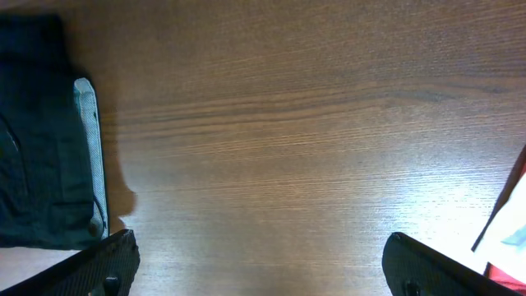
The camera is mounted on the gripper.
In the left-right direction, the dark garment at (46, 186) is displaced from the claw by 28 centimeters to the left.
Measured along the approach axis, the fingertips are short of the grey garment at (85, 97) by 25 centimeters.
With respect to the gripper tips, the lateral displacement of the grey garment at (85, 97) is 22 centimeters to the left.
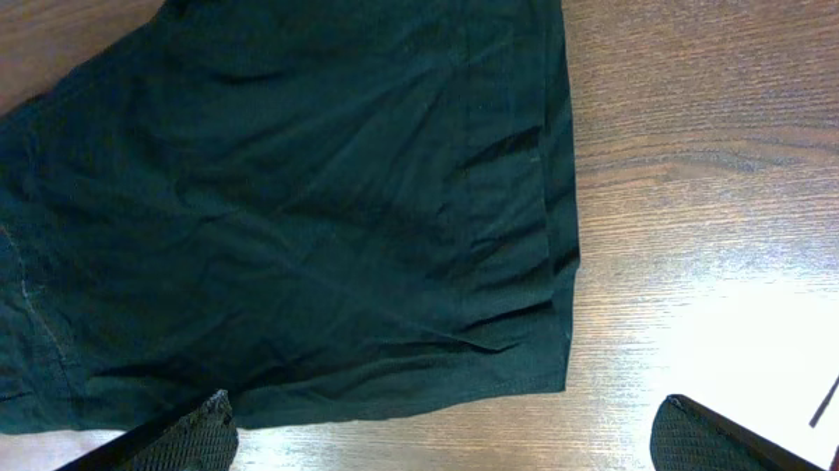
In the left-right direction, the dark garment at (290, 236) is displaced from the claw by 11 centimeters to the left.
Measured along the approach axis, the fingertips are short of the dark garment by 22 centimeters.
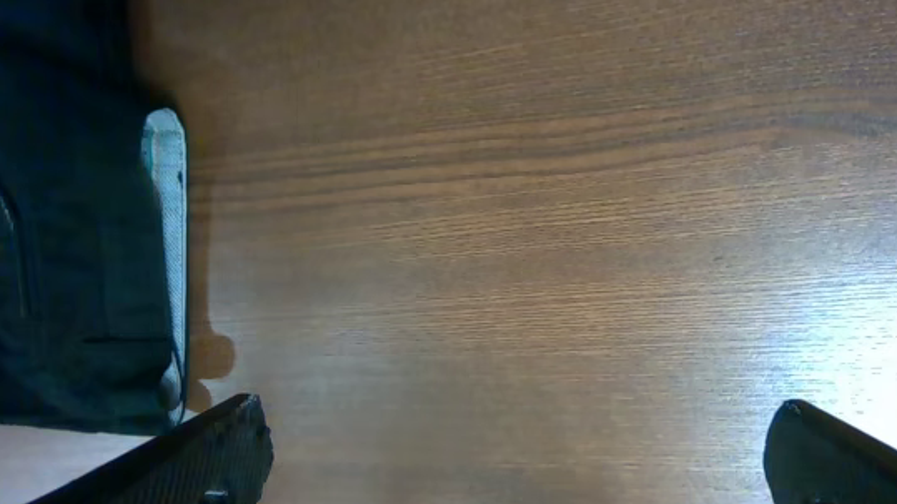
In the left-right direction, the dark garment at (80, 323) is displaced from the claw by 29 centimeters to the left.
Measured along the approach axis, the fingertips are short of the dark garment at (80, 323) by 22 centimeters.
